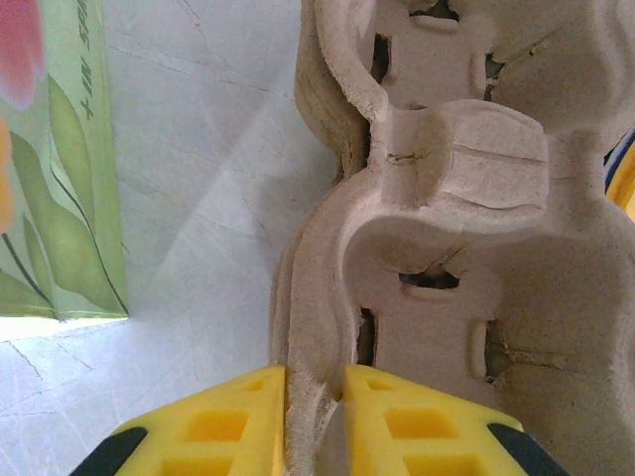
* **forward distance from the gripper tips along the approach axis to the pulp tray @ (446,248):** 42mm
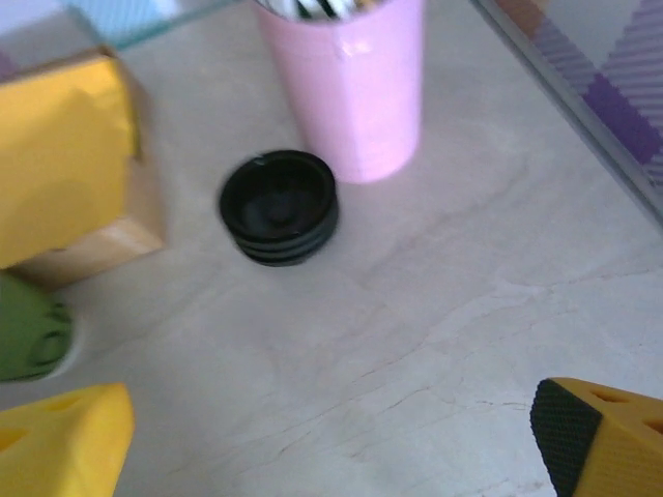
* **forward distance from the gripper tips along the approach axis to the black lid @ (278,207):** 228mm
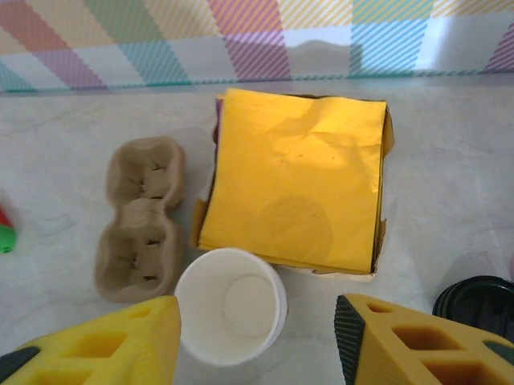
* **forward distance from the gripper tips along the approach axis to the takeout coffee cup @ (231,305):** 178mm
